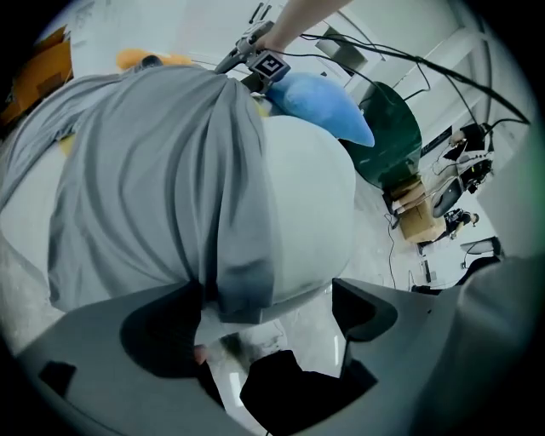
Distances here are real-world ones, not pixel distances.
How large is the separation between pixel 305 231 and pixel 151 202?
131mm

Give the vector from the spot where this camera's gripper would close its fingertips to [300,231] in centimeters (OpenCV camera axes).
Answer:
(2.0, -4.3, 1.1)

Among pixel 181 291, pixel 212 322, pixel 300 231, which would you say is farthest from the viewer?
pixel 300 231

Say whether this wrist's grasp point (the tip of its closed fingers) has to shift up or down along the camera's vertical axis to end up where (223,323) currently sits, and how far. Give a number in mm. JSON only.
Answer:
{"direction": "down", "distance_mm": 28}

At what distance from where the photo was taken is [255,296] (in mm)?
85

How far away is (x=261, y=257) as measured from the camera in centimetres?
9.9

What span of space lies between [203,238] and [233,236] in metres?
0.024

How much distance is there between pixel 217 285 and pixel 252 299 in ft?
0.090

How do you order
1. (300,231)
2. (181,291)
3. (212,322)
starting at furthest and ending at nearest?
(300,231) > (212,322) > (181,291)

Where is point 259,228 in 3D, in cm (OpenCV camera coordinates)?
(-0.9, 0.7, 10.0)

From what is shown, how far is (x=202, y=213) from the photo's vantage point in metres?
0.087

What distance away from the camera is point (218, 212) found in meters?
0.101

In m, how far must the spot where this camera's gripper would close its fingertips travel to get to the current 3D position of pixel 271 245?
0.035

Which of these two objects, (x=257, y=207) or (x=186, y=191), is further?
(x=257, y=207)

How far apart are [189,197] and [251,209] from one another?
0.161 feet

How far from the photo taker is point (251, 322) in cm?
9.0

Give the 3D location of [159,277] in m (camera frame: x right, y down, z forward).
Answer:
(-0.076, 0.040, 0.068)

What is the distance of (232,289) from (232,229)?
0.141 feet

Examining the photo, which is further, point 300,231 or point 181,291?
point 300,231

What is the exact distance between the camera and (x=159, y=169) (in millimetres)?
80

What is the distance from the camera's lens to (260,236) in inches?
4.02

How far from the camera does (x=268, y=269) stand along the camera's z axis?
9.0 centimetres

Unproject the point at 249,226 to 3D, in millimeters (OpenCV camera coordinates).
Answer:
(-16, 5, 96)

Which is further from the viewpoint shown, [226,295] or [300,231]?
[300,231]

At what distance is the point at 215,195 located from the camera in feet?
0.332

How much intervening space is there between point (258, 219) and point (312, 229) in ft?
0.175
